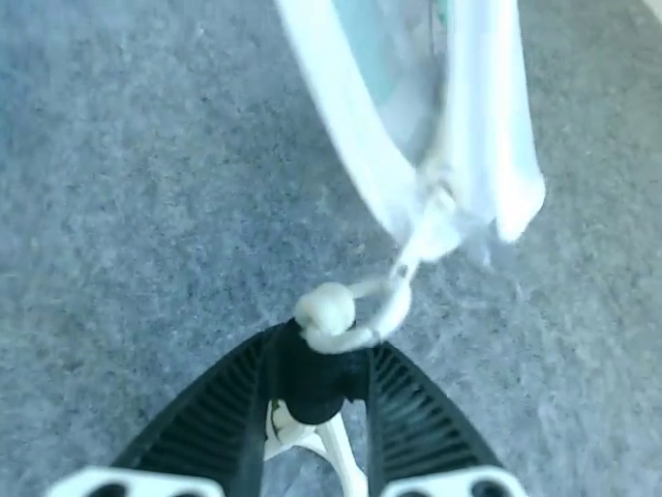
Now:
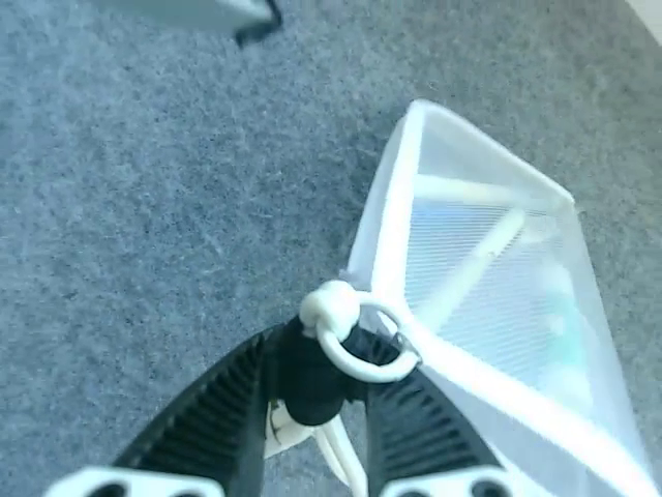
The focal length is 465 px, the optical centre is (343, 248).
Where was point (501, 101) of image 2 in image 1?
[615, 203]
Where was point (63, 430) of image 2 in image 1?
out of view
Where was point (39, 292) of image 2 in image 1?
[35, 356]
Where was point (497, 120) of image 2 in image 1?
[611, 224]
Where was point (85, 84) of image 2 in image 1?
[152, 109]
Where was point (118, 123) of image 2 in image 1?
[181, 159]
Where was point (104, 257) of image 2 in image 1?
[130, 320]
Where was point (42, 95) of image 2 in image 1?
[100, 113]
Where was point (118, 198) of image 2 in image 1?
[163, 247]
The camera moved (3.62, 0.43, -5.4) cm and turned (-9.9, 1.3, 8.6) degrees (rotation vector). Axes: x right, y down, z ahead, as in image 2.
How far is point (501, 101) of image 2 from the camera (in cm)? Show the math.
Same point in image 1: (615, 203)
Lens distortion: small
Corrected for the turn = (615, 203) rotated by (9.9, -1.3, -8.6) degrees = (595, 80)
Parallax in x = 595 − 501 = 94 px
Pixels from centre = 595 − 343 = 252 px
Depth = (focal length × move right − pixels from centre × move ahead) / parallax = (465 × 3.62 − 252 × (-5.4)) / 94 = (1683.3 − (-1360.8)) / 94 = 3044.1 / 94 = 32.4 cm
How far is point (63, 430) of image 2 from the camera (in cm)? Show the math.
Same point in image 1: out of view, so can't triangulate
Depth by eye ≈ 20.3 cm
